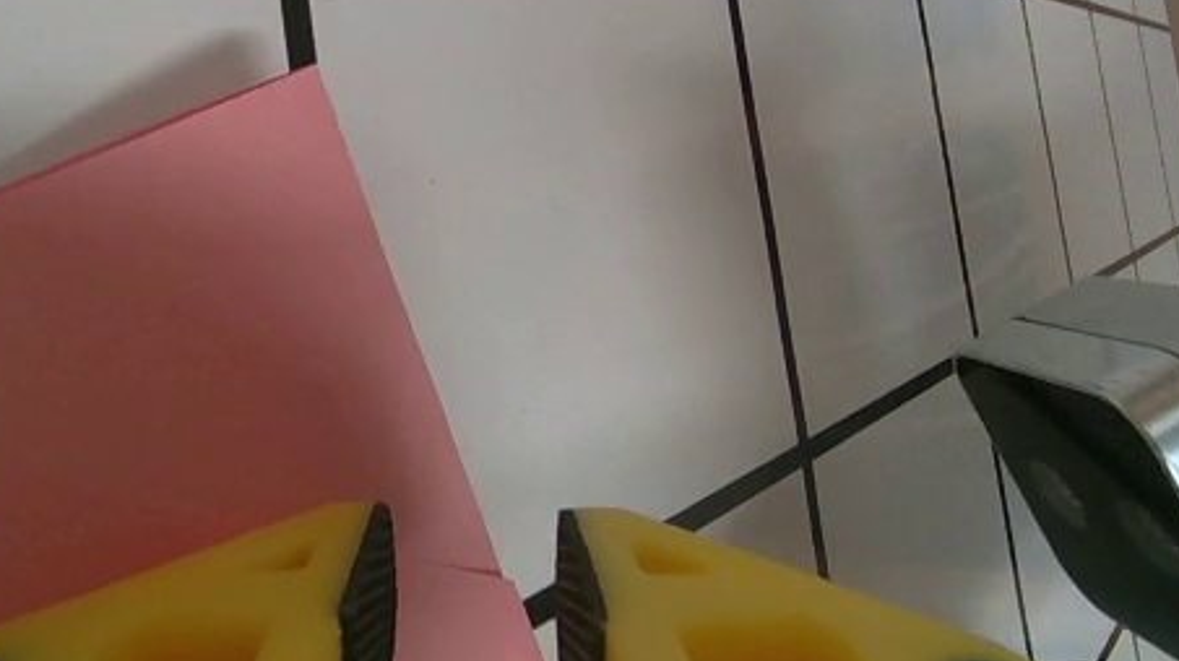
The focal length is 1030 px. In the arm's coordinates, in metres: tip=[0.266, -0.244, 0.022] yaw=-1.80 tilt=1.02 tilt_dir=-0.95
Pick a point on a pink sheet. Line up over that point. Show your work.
Pink sheet: pixel (136, 355)
Going straight down, the gripper lands at: (344, 537)
Gap right in the picture ≈ -0.024 m
Gap up in the picture ≈ 0.017 m
Picture right, in the arm's axes = (cos(yaw), sin(yaw)) = (cos(-1.80), sin(-1.80)) = (-0.227, -0.974)
Picture up, in the arm's axes = (-sin(yaw), cos(yaw)) = (0.974, -0.227)
Move = gap right · picture right + gap up · picture up = -0.024 · (-0.227, -0.974) + 0.017 · (0.974, -0.227) = (0.022, 0.020) m
Goal = tip + move = (0.266, -0.244) + (0.022, 0.020) = (0.288, -0.224) m
Distance to move = √(0.022² + 0.020²) = 0.030 m
Lined up before moving (within 0.02 m)? 0.030 ≥ 0.02, so no
